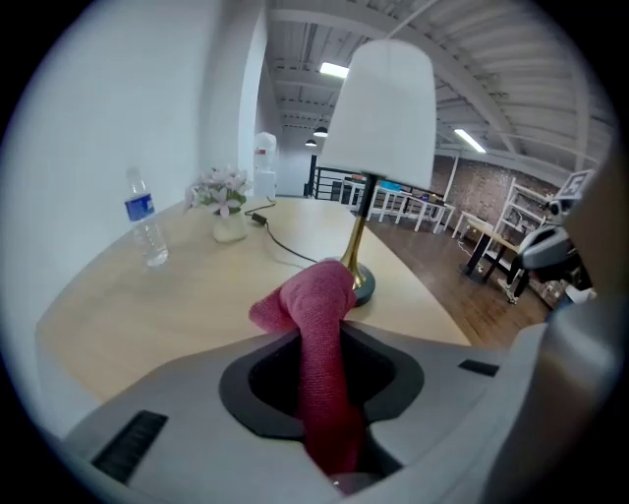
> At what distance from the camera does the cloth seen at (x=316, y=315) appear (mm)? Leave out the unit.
75
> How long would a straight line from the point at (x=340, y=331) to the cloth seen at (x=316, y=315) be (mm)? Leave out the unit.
15
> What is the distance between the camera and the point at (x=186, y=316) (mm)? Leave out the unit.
181
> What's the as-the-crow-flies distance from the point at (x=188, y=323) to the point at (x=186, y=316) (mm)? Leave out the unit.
15
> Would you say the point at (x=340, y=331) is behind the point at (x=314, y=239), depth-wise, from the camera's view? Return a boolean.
False
